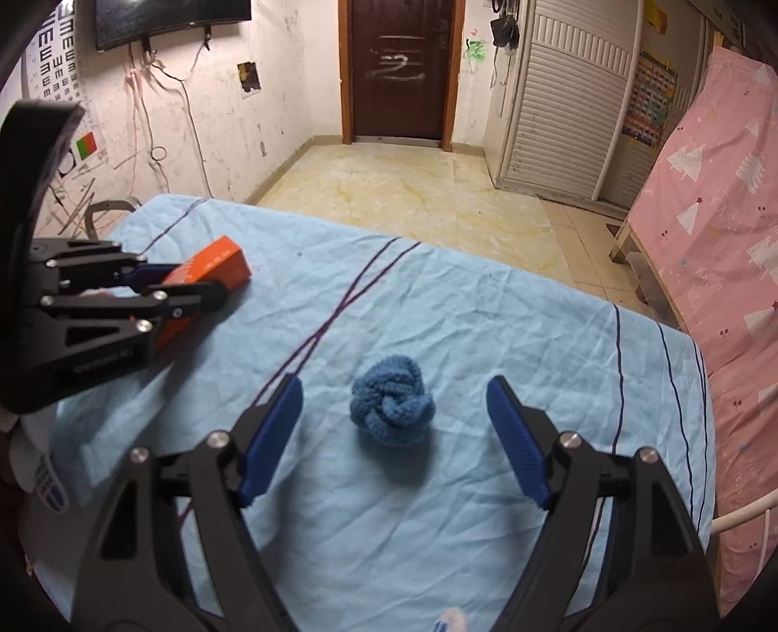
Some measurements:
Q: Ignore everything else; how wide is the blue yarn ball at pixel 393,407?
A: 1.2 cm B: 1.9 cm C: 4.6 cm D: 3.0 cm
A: D
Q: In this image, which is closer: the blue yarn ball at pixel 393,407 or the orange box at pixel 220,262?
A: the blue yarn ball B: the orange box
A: A
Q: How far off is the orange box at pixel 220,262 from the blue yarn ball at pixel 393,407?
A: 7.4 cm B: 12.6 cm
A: B
